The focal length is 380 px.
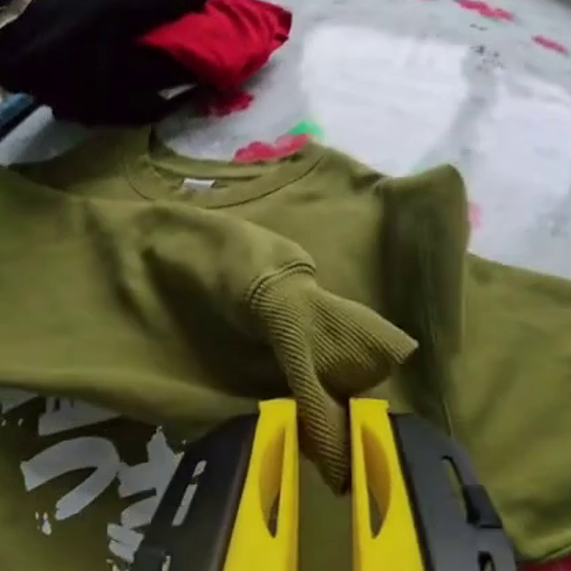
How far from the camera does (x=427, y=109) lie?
50.6 cm

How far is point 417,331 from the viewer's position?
0.274 m

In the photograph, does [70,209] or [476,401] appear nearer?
[476,401]

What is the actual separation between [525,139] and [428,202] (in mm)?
327

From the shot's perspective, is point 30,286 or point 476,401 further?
point 30,286

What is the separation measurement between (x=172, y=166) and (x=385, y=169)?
0.801ft

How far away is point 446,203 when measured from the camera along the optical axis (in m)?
0.276

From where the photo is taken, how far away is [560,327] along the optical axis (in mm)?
300

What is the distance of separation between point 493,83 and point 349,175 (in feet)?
1.265

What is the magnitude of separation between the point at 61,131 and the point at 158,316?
0.482m

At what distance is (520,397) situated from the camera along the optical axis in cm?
26.2

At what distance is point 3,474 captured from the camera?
26.0 cm

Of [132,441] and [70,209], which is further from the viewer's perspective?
[70,209]

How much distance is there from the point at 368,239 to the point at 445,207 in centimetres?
9.5

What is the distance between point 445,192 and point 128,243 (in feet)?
0.905

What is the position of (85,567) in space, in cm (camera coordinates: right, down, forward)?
(-16.2, 20.3, 21.6)

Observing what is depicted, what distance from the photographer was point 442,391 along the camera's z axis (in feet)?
0.839

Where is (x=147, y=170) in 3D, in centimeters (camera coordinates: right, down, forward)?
(-16.2, -14.3, 45.0)

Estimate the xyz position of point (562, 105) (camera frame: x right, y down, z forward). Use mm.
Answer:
(448, -343, 537)

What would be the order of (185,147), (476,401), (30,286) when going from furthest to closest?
(185,147), (30,286), (476,401)

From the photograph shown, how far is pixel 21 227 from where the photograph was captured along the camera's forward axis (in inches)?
16.36

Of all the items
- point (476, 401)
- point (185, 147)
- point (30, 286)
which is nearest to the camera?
point (476, 401)

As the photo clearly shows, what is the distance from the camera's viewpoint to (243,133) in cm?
48.8
